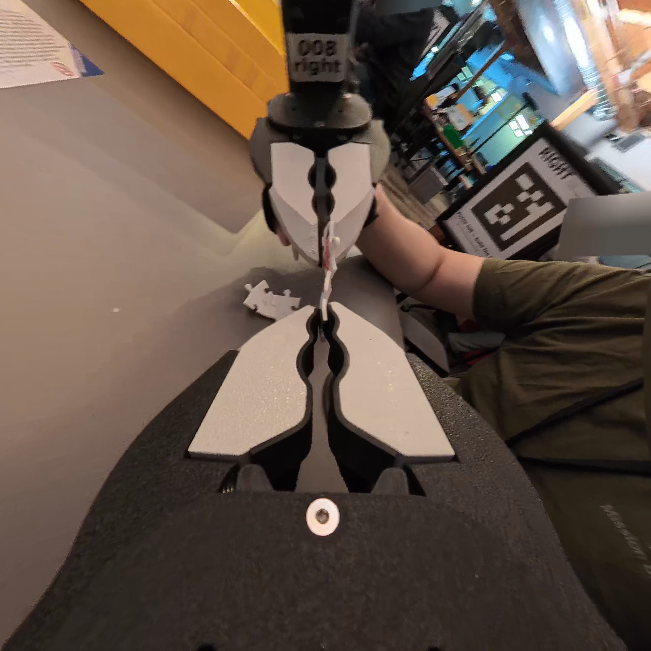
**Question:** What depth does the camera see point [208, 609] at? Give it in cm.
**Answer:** 3.9 centimetres.

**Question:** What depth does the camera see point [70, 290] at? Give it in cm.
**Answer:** 15.4 centimetres.

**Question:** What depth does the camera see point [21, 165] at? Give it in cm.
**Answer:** 16.9 centimetres.

